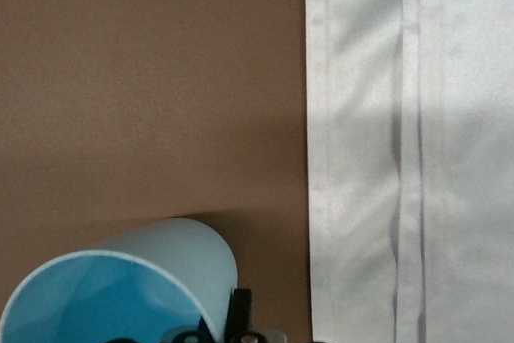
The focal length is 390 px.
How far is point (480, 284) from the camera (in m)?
0.195
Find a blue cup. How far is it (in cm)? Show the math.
Position in the image: (183, 271)
Edge pixels: (11, 295), (225, 316)
Size in pixels = √((225 - 11)² + (316 - 295)²) = 215 px
Real size ≈ 7.0 cm
Depth = focal length · real size / size in pixels = 390 · 7.0 / 215 = 12.7 cm
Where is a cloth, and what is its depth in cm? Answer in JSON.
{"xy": [438, 32], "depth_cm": 17.9}
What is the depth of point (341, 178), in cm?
19.1
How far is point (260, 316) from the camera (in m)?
0.204
